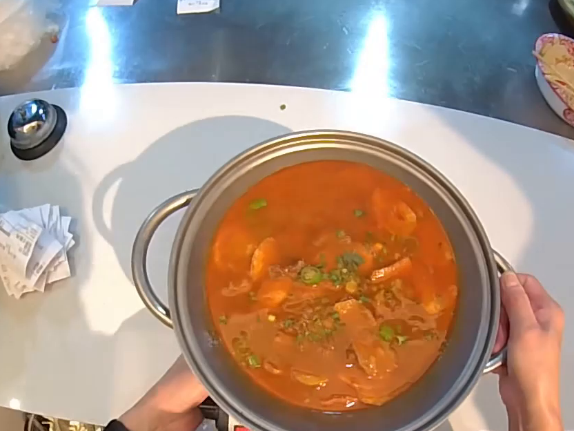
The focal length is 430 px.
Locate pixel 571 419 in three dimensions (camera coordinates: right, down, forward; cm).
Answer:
(39.1, 26.0, 43.2)

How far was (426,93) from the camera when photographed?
2.109 feet

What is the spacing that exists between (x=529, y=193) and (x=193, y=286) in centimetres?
75.6

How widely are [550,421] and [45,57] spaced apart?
0.89 m

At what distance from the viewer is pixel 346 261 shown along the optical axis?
34.9 centimetres

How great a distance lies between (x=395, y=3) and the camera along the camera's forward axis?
729mm

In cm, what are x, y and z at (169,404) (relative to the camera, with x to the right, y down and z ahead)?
(-10.3, 15.7, 32.6)

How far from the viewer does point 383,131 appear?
612mm

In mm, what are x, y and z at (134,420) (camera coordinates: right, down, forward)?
(-133, 170, 314)

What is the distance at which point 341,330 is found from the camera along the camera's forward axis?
0.33 m

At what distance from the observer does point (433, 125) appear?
61.2cm

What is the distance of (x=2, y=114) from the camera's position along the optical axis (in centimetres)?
56.2

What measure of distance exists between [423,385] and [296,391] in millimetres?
105

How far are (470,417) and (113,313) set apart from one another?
1.452ft

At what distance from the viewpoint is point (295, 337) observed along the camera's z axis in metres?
0.32

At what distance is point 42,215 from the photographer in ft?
1.52

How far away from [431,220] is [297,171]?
12.6 centimetres
